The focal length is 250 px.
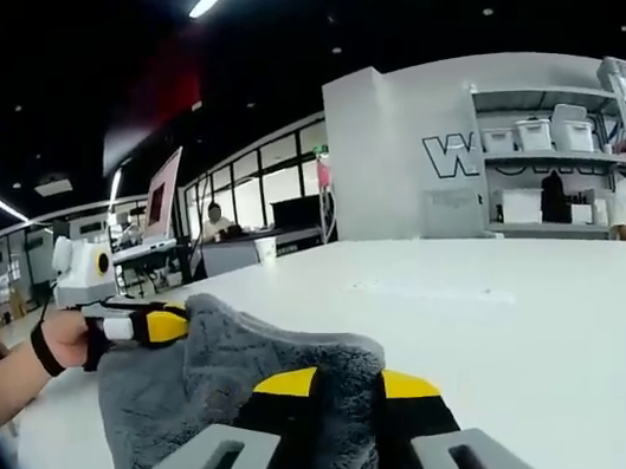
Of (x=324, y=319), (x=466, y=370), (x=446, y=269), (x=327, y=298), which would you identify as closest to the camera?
(x=466, y=370)

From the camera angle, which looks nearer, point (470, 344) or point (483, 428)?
point (483, 428)

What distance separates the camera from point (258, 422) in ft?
0.202

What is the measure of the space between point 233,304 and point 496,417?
355 mm

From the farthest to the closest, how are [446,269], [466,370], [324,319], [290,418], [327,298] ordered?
[446,269], [327,298], [324,319], [466,370], [290,418]

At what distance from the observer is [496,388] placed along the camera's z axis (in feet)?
0.448

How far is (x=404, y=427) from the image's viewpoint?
57 mm

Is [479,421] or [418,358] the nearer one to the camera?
[479,421]

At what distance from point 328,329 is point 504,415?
0.210 metres

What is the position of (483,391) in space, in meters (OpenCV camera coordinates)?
(0.137, 0.127, 0.138)

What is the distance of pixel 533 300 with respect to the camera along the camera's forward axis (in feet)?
0.915

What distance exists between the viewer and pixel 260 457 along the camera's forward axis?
4.4cm

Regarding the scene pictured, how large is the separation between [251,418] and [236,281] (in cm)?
42.2

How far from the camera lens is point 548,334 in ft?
0.598

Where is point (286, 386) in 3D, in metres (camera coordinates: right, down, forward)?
(-0.012, 0.059, 0.085)

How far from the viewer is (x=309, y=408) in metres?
0.072

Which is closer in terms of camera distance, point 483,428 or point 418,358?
point 483,428

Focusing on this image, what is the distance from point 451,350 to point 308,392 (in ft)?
0.646

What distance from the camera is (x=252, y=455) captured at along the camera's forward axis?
0.044 m

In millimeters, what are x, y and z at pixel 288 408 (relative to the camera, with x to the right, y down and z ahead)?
(-10, 59, 71)

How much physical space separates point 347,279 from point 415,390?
374mm

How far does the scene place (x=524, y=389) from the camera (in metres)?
0.122
